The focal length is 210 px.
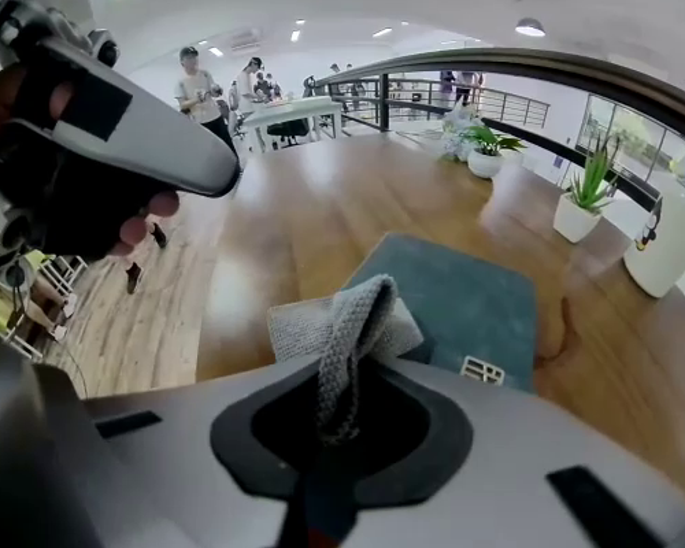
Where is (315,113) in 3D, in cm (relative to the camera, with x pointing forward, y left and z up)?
(135.7, 22.0, 127.3)

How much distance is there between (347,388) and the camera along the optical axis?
0.087 m

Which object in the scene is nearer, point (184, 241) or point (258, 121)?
point (258, 121)

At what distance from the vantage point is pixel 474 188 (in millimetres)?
276

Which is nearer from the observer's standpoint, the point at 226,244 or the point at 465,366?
the point at 465,366

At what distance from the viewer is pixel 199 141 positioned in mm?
63

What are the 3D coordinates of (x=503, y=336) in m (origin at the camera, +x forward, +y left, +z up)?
(0.113, -0.104, -0.043)

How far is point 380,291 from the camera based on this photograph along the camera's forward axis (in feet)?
0.322

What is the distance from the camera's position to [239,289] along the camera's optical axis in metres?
0.185

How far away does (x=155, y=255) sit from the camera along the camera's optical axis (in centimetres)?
148.5

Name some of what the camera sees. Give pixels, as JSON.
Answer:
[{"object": "dark railing", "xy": [589, 69]}]

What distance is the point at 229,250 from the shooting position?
227mm

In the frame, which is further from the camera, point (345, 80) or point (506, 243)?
point (345, 80)

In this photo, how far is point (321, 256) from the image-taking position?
205 mm

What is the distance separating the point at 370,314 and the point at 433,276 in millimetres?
84

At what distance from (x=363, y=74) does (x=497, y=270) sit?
62.99 inches

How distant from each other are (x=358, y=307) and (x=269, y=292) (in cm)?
11.4

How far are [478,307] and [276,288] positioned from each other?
6.46 inches
